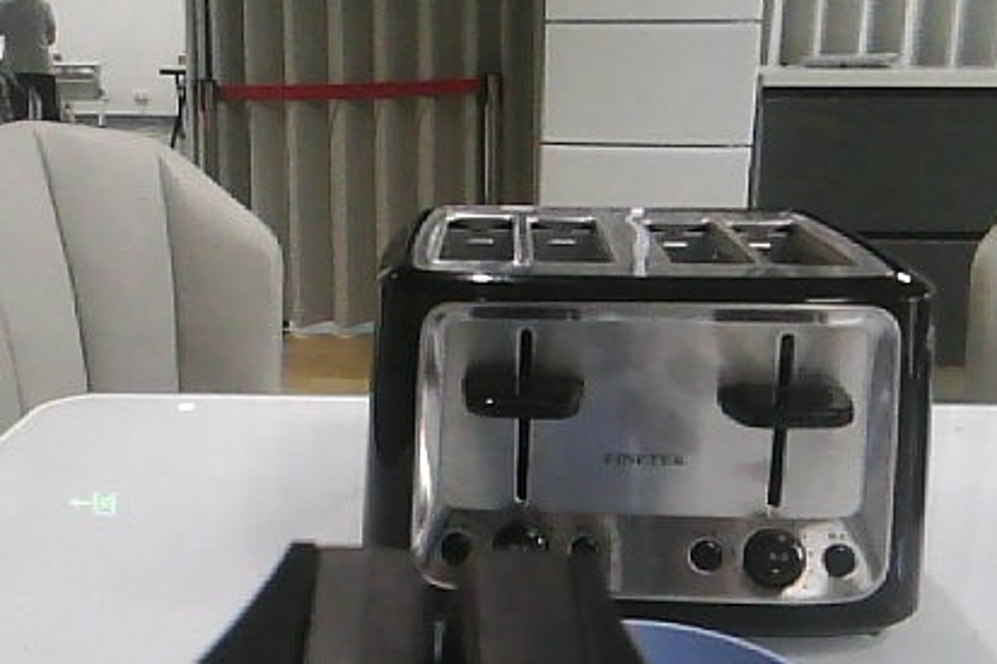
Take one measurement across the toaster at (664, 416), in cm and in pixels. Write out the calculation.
Real size: about 24.9 cm
Endpoints: (373, 399), (925, 432)
Size in pixels = sqrt((925 - 373)^2 + (432 - 399)^2) = 553 px
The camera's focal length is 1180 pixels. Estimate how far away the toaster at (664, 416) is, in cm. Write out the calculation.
Depth = focal length * real size / size in pixels = 1180 * 24.9 / 553 = 53.1 cm
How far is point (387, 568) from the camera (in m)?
0.109
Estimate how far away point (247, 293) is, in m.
1.638
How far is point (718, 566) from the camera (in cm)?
54.6
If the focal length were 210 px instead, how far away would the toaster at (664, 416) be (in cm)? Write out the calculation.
Depth = focal length * real size / size in pixels = 210 * 24.9 / 553 = 9.5 cm
